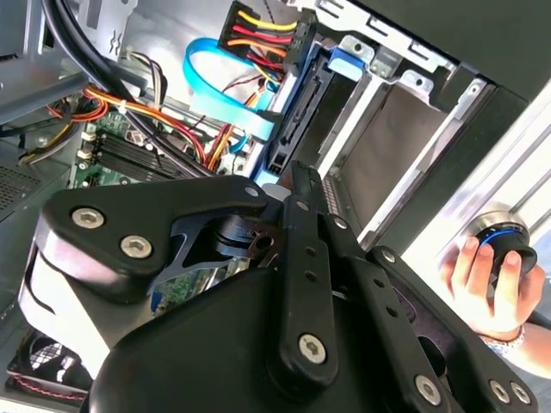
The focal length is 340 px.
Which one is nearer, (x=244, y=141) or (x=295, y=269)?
(x=295, y=269)

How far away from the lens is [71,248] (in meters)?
0.07

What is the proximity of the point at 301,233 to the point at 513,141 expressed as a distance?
349 millimetres

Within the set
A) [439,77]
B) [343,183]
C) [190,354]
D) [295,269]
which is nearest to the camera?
[190,354]

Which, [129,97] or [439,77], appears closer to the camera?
[439,77]

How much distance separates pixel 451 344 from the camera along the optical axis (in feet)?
0.31

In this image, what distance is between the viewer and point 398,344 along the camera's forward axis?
75 mm

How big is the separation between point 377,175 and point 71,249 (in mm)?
238

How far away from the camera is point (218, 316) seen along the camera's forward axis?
7.1 cm

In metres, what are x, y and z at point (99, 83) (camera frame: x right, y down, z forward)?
(-0.116, -0.080, 0.224)

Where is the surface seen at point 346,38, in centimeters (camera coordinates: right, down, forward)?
(3.3, -7.7, 15.7)

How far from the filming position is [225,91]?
1.064 feet

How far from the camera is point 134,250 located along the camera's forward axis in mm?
71

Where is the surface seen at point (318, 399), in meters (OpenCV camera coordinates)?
(0.008, 0.037, 0.063)

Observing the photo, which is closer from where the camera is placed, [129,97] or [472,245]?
[129,97]

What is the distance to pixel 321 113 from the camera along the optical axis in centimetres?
18.1

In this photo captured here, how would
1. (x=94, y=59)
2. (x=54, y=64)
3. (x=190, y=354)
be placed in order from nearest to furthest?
(x=190, y=354) < (x=94, y=59) < (x=54, y=64)

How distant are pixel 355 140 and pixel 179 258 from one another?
27.5 cm

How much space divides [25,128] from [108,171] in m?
0.09

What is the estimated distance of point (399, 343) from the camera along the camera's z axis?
2.95 inches

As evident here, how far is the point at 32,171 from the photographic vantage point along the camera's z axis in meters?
0.33

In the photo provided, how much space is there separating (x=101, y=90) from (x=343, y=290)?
21.7 cm

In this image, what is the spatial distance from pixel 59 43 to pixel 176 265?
17.2 cm
